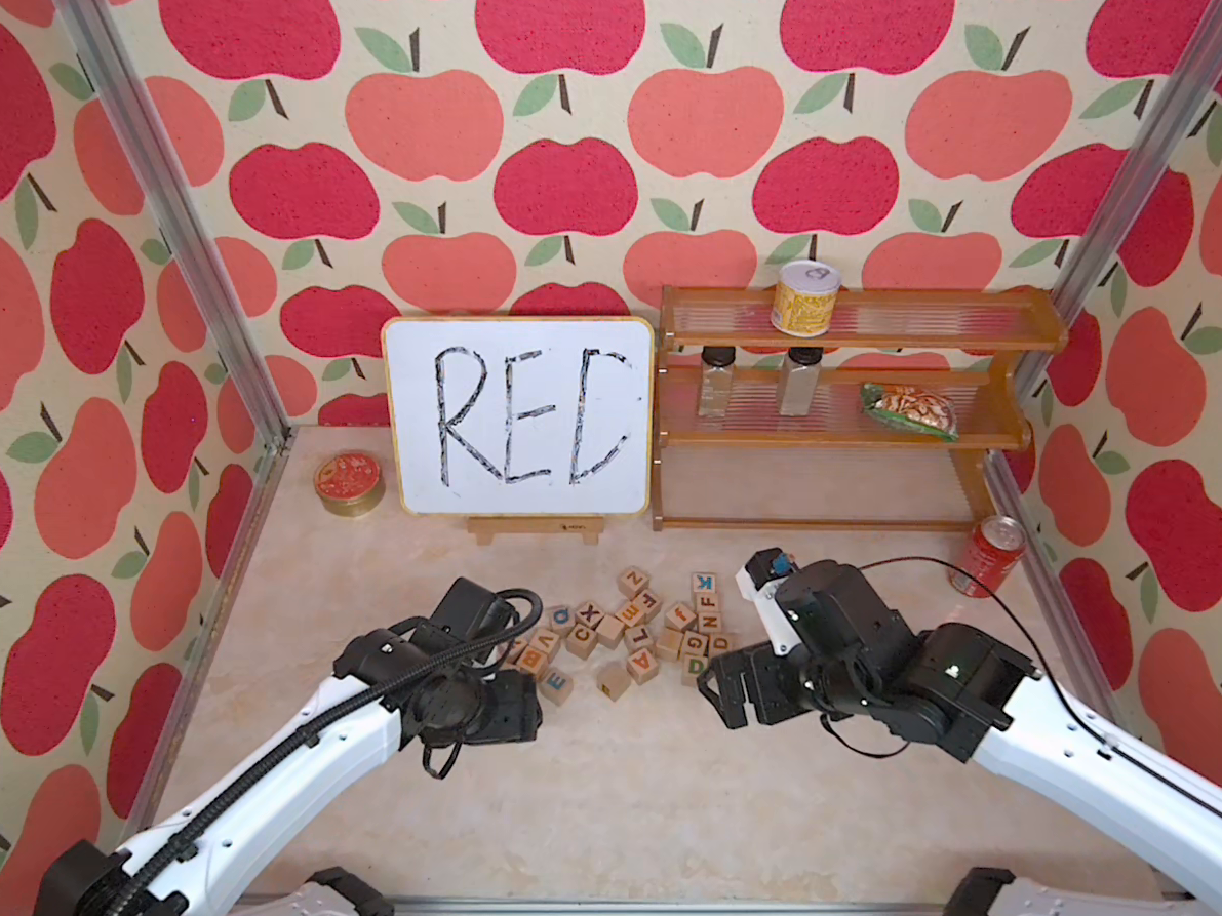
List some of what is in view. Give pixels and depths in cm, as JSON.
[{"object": "wooden two-tier shelf", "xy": [900, 415], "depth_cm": 97.2}, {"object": "yellow framed whiteboard", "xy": [497, 415], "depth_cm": 99.3}, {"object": "yellow white-lidded can", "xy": [799, 312], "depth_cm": 90.3}, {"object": "green snack packet", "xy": [930, 412], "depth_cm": 96.2}, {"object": "plain wooden block", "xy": [617, 677], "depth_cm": 94.1}]
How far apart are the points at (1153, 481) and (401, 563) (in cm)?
97.6
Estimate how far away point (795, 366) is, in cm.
97.1
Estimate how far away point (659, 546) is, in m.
1.084
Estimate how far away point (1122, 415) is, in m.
0.966
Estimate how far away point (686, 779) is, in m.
0.881
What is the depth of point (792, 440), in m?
1.003
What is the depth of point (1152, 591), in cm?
90.8
